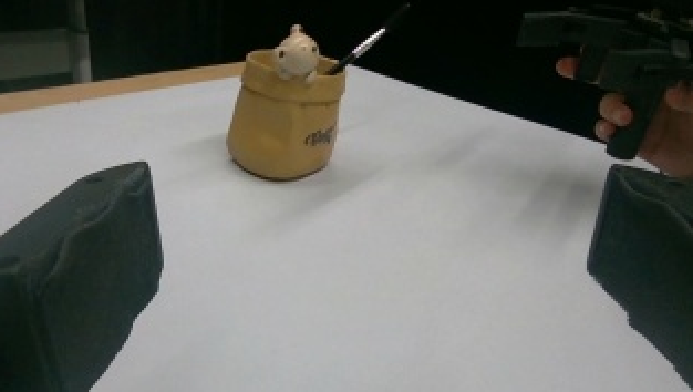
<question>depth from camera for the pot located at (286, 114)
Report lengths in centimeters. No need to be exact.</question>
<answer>About 32 centimeters.</answer>
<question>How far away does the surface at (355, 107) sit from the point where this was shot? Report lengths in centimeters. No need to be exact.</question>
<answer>About 55 centimeters.</answer>
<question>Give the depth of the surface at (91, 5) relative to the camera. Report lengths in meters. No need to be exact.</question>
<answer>About 2.11 meters.</answer>
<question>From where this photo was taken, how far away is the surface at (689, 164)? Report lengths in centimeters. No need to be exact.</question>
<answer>About 39 centimeters.</answer>
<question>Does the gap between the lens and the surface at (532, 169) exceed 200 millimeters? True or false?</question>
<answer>True.</answer>
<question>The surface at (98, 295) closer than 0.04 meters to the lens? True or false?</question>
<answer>False.</answer>
